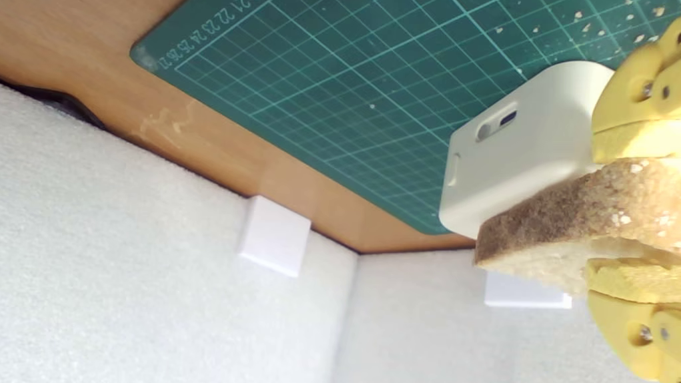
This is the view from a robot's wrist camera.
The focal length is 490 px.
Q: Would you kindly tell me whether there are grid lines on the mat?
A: Yes, there are.
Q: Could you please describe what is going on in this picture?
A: Yellow gripper fingers are holding a slice of bread next to a white, rounded appliance that looks like a toaster. Beneath it is a green cutting mat with a printed grid, lying on a brown wooden-looking surface with crumbs scattered on the mat. Pale, textured panels stand around the edge of the work area.
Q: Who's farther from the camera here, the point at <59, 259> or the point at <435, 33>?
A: The point at <59, 259>.
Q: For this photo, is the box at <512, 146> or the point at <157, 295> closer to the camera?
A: The box at <512, 146>.
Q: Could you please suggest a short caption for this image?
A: Robot gripper holding a slice of bread
